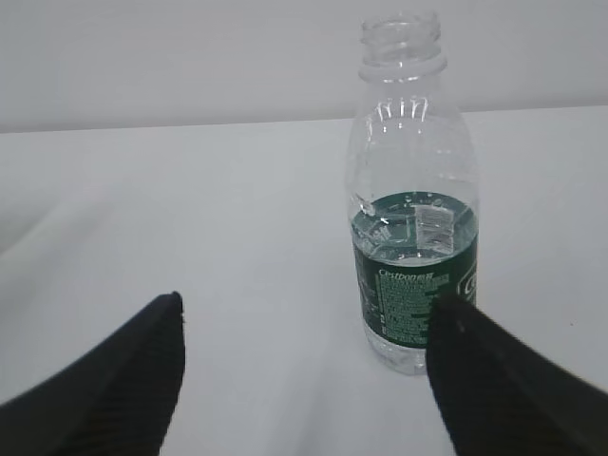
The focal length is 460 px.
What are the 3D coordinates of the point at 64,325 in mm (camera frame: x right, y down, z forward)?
(-166, 78, 322)

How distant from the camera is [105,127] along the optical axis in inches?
23.83

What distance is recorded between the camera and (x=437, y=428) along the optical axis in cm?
22.4

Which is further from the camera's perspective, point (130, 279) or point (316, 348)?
point (130, 279)

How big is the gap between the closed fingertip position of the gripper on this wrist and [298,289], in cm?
19.8

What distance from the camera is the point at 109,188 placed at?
470 mm

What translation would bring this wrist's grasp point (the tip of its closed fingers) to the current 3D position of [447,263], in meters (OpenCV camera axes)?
(0.064, -0.002, 0.087)

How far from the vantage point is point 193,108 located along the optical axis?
0.558m

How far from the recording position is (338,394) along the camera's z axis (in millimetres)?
248

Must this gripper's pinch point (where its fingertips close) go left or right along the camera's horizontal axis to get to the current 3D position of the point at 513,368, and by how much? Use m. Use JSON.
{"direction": "right", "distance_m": 0.037}

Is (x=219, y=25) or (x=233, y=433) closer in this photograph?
(x=233, y=433)

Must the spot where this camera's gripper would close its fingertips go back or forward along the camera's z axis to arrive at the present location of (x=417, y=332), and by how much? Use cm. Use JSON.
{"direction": "forward", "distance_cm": 10.8}

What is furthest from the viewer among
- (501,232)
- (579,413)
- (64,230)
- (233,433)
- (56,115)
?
(56,115)

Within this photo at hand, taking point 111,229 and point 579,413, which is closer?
point 579,413

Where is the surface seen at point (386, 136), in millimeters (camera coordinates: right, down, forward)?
(33, -31, 195)

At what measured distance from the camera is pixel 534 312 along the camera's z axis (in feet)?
0.886

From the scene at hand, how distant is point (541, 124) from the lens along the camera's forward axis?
0.437 m

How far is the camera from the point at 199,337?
0.296 metres

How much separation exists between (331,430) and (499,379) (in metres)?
0.173

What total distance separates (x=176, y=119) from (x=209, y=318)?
337 mm

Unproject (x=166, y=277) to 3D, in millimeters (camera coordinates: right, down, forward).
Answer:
(-104, 50, 348)

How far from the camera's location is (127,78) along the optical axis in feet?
1.807

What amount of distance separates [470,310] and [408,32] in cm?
10.9

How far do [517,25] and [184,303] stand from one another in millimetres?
371

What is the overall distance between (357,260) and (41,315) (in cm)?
24.1

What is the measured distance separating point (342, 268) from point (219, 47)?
11.87 inches

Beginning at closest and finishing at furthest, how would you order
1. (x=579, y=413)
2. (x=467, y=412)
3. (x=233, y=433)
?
(x=579, y=413) → (x=467, y=412) → (x=233, y=433)
